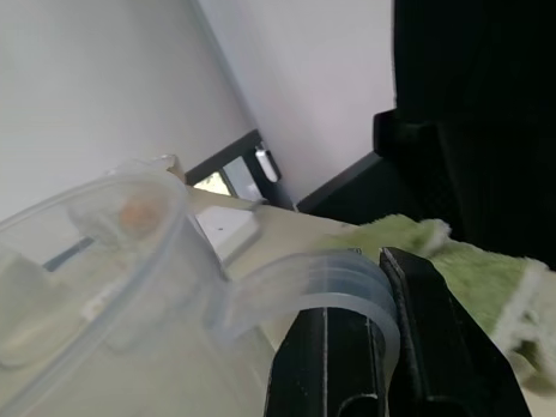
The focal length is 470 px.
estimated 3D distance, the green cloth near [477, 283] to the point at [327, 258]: 0.221 meters
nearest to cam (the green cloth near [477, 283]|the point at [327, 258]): the point at [327, 258]
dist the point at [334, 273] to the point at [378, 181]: 0.833 meters
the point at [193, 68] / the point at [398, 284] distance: 0.919 meters
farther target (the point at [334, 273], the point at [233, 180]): the point at [233, 180]
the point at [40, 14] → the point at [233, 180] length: 0.435 meters
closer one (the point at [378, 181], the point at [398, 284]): the point at [398, 284]
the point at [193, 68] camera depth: 0.933 meters
